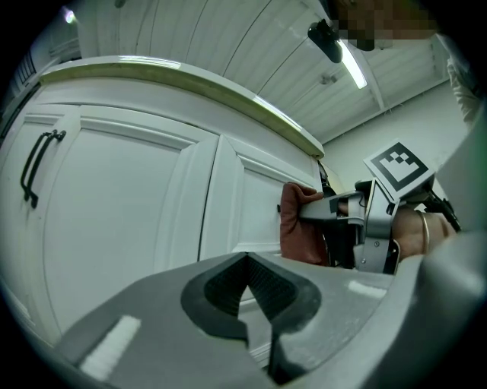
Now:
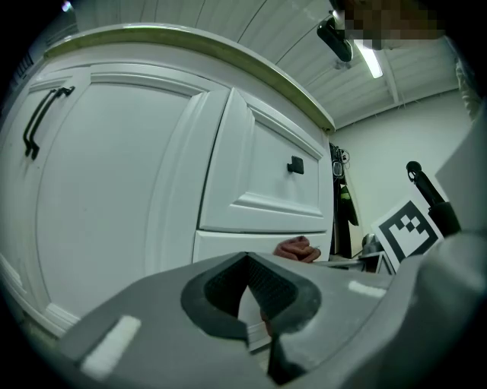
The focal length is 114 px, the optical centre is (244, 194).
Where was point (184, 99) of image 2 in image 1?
[174, 153]
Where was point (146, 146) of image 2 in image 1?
[143, 208]
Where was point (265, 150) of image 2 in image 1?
[254, 197]
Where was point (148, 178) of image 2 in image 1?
[149, 239]
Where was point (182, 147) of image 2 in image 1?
[176, 208]
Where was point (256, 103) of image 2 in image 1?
[245, 149]
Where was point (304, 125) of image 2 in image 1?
[293, 158]
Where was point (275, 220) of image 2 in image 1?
hidden
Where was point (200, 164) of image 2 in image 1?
[194, 224]
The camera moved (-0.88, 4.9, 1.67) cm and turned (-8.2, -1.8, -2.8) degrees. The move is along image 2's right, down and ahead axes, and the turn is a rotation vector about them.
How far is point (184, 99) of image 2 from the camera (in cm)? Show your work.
Match in image 1: (174, 153)
Lens distortion: too large to triangulate
Depth by eye: about 12.2 cm
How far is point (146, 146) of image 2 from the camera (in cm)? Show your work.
Match in image 1: (143, 208)
Lens distortion: too large to triangulate
Depth by eye: about 9.9 cm
